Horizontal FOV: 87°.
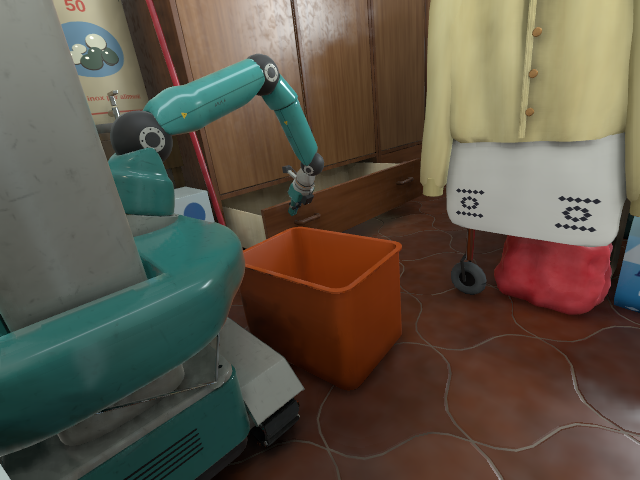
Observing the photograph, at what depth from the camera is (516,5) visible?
2.111 feet

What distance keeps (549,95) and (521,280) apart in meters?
0.508

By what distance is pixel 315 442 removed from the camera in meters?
0.644

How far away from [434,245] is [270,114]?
2.923ft

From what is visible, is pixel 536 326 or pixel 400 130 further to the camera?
pixel 400 130

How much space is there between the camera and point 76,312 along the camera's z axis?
0.385 m

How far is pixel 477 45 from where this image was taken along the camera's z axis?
28.53 inches

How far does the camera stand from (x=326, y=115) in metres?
1.654

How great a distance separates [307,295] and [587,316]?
29.78 inches

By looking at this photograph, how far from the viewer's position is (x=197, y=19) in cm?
117.2

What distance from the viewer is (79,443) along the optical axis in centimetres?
44.1

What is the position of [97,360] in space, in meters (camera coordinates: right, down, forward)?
(-0.238, 0.129, 0.361)

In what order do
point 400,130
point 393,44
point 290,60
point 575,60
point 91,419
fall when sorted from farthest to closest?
point 400,130, point 393,44, point 290,60, point 575,60, point 91,419

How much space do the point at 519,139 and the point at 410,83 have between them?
154.8 centimetres

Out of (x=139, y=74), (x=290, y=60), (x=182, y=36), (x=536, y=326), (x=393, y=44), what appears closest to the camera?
(x=536, y=326)

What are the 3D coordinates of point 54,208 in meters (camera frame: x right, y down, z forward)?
(-0.295, -0.035, 0.375)

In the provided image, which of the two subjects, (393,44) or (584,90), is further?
(393,44)

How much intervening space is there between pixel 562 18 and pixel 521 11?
2.99 inches

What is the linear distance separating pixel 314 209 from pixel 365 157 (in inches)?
29.45

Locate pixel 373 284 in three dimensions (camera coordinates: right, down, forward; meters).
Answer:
(0.117, 0.097, 0.737)

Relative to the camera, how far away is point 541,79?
0.659 m

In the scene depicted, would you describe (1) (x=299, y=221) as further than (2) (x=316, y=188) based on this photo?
No

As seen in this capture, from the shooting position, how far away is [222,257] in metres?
0.517
